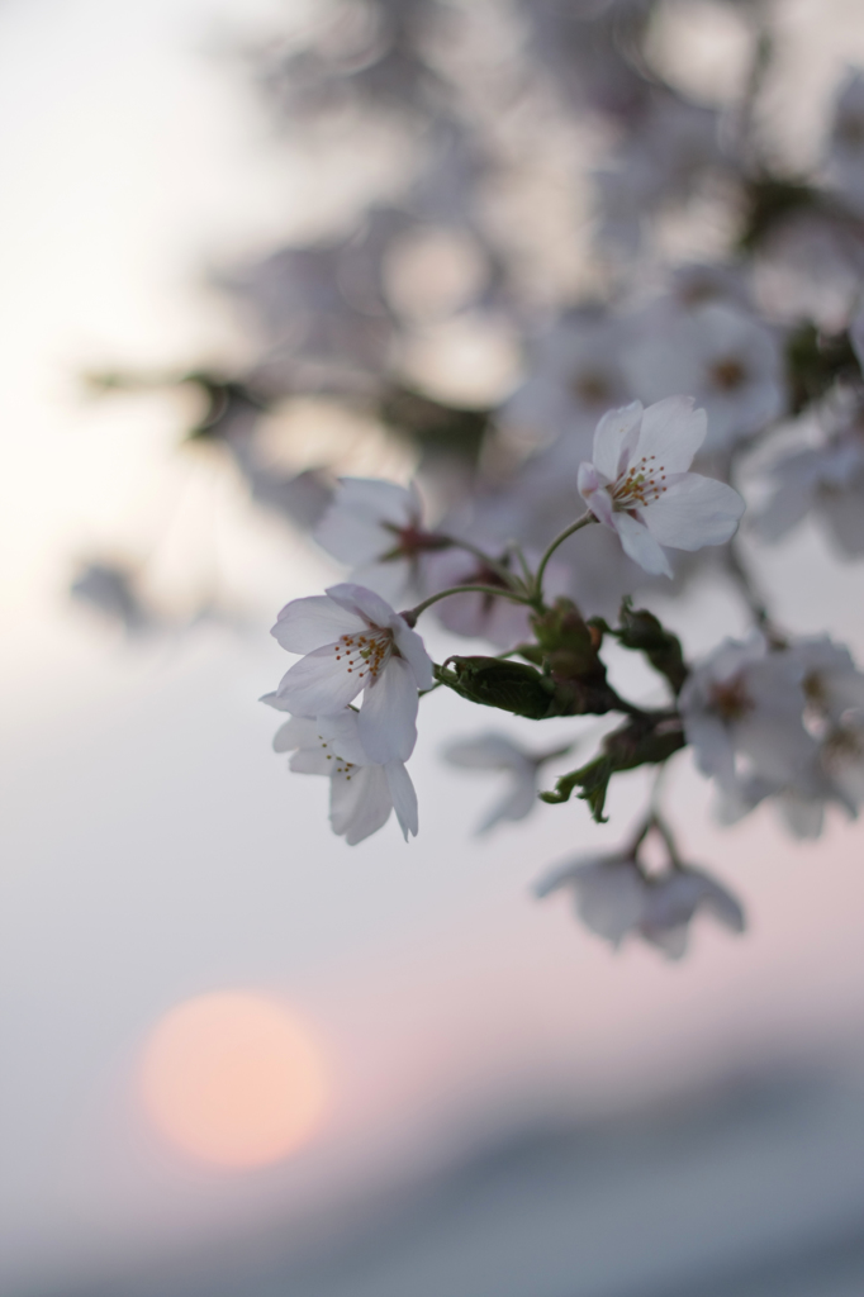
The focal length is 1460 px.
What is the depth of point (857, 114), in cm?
42.1
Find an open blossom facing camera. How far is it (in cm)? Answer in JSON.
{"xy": [656, 483], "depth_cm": 28.5}
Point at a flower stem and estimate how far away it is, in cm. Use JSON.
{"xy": [463, 590], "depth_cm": 30.7}
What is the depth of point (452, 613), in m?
0.35
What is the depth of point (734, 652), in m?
0.32
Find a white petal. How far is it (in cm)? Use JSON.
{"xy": [389, 713], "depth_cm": 27.2}
